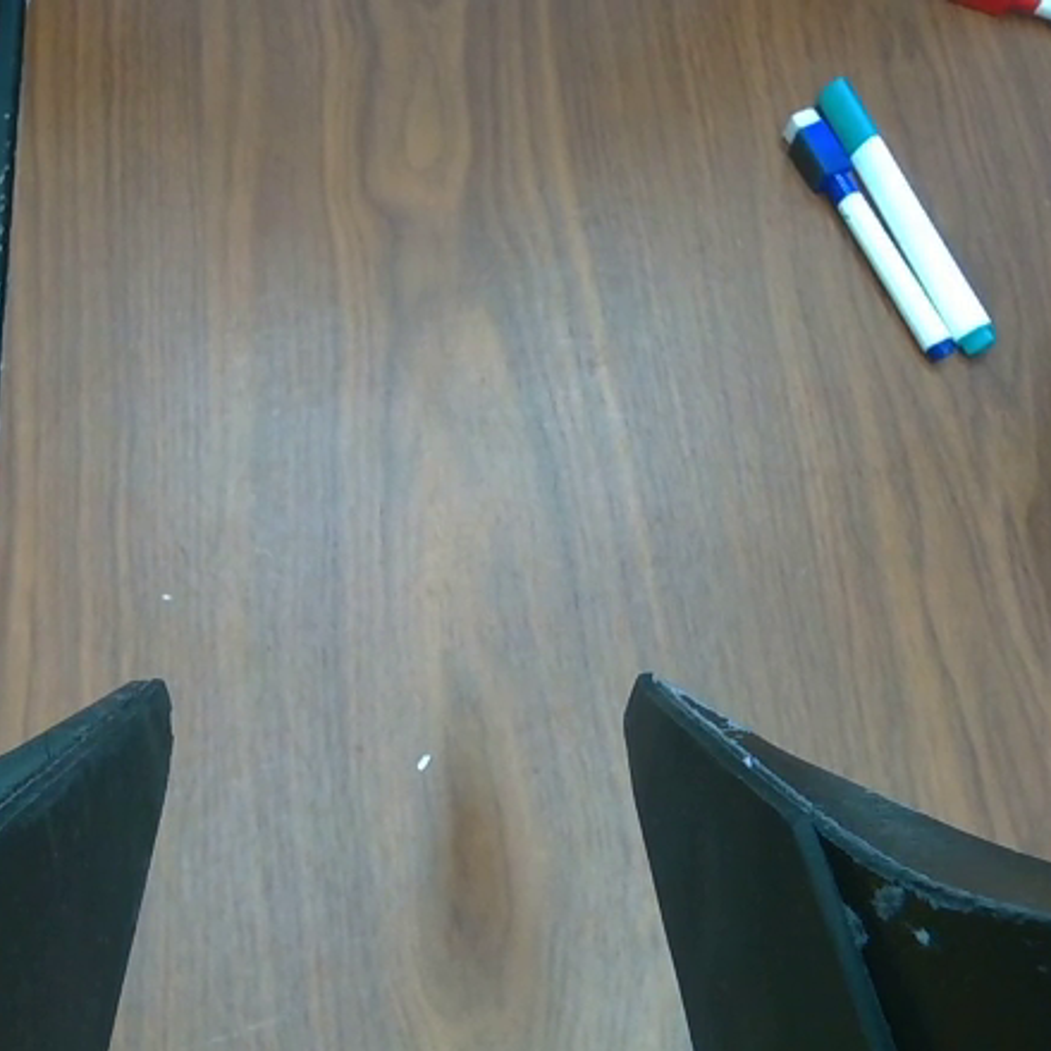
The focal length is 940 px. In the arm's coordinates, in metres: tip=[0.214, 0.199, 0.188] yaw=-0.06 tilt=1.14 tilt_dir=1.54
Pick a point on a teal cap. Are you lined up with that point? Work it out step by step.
Teal cap: at (844, 108)
Where the gripper would land if it went straight down: (432, 776)
Error right in the image ≈ 0.162 m
Error up in the image ≈ 0.252 m
Image right, in the arm's axes = (cos(yaw), sin(yaw)) = (cos(-0.06), sin(-0.06)) = (0.998, -0.060)
Image up, in the arm's axes = (-sin(yaw), cos(yaw)) = (0.060, 0.998)
Move = error right · image right + error up · image up = 0.162 · (0.998, -0.060) + 0.252 · (0.060, 0.998) = (0.177, 0.242) m
Goal = tip + move = (0.214, 0.199) + (0.177, 0.242) = (0.391, 0.441) m
Distance to move = √(0.177² + 0.242²) = 0.300 m
Lined up (within 0.02 m)? 0.300 ≥ 0.02, so no
